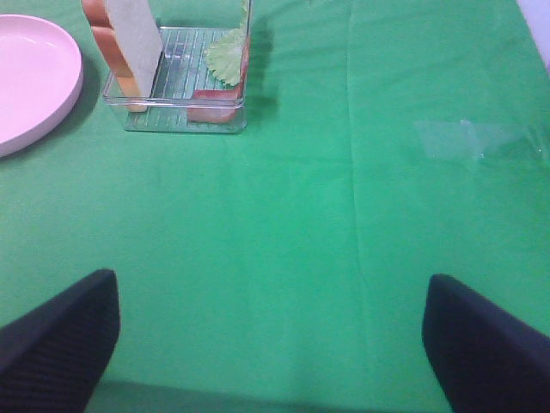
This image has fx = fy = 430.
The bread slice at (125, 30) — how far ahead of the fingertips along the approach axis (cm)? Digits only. 32.6
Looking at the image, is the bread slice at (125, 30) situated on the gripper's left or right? left
